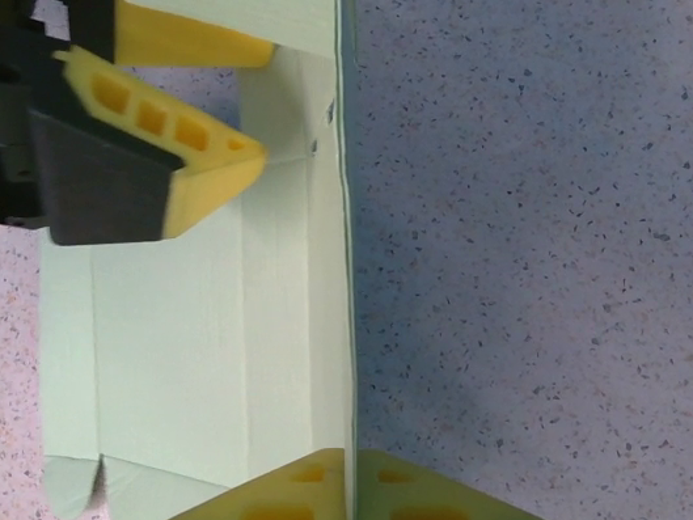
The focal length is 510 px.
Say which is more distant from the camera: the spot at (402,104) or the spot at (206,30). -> The spot at (402,104).
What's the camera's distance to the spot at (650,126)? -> 26.2cm.
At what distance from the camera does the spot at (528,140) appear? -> 27.0cm.
